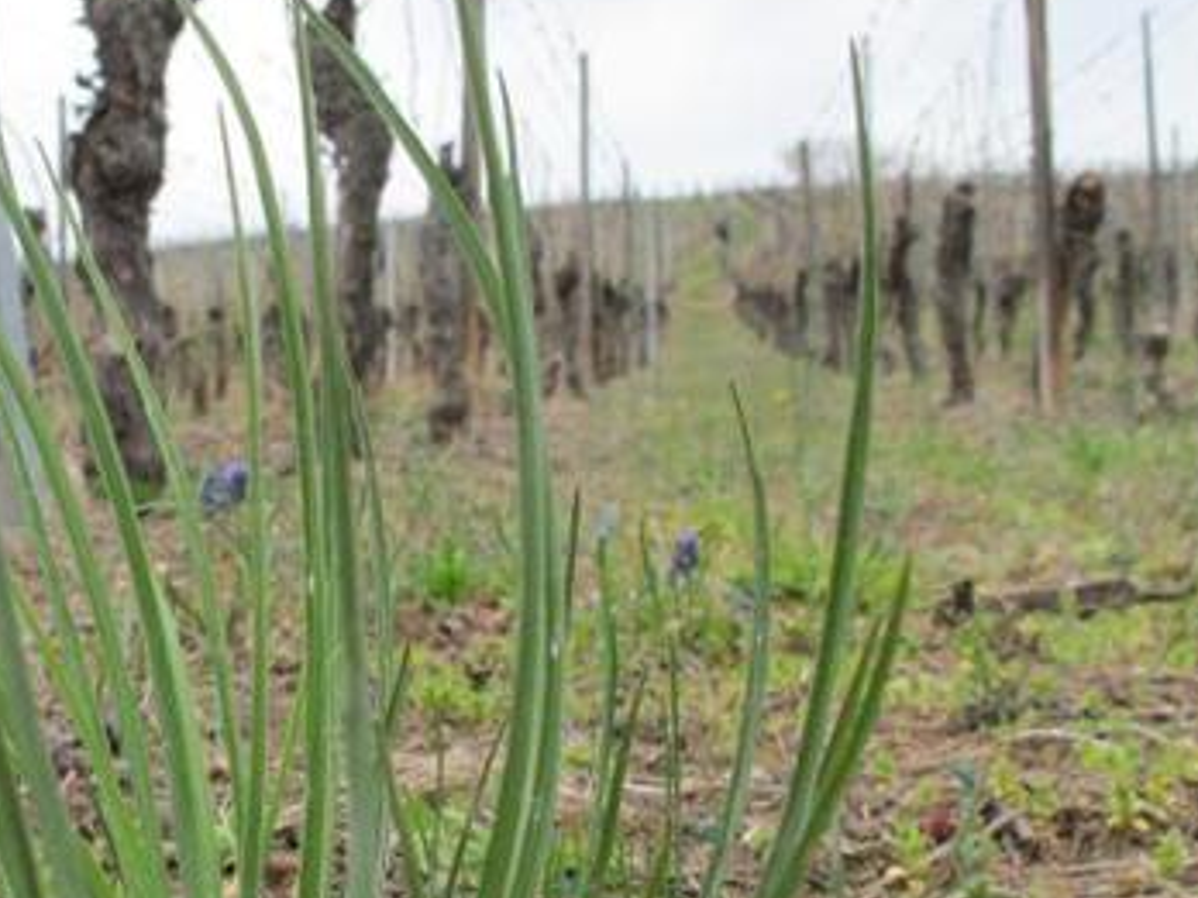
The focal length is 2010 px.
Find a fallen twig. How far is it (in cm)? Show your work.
Location: (1055, 600)
Edge pixels: (934, 610), (1196, 590)
Size in pixels = sqrt((1196 - 934)^2 + (610 - 590)^2) = 263 px
Physical size: about 19.6 cm
Distance = focal length * physical size / size in pixels = 2010 * 19.6 / 263 = 149.8 cm
